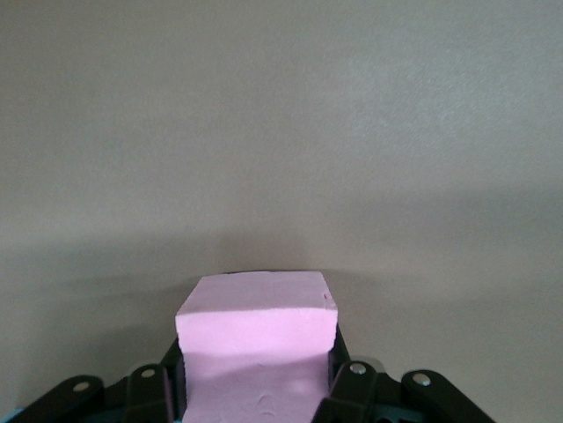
The surface at x=301, y=362 or the surface at x=120, y=113, which one's closer?
the surface at x=301, y=362
Which of the surface at x=252, y=81 and the pink block at x=257, y=338 is at the front, depth-wise?
the pink block at x=257, y=338
Depth estimate for the surface at x=212, y=201, please.
about 19 cm
